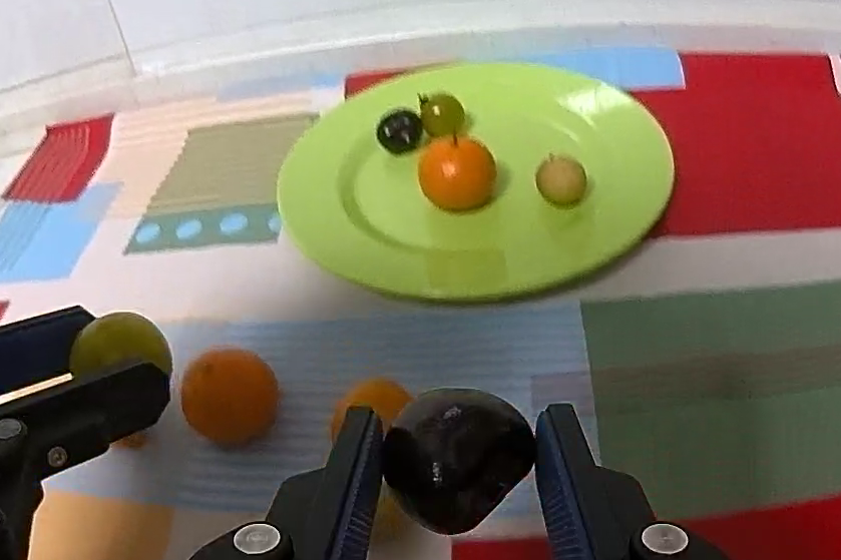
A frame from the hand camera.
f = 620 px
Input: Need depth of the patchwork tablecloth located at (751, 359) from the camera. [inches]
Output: From the lens, the patchwork tablecloth is about 9.4in away.
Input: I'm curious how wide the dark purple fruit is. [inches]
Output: Side to side, the width of the dark purple fruit is about 1.1in.
